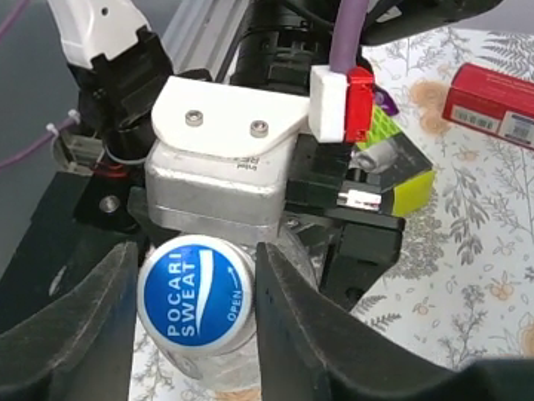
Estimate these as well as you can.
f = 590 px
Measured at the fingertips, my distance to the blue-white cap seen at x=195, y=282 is 0.01 m.
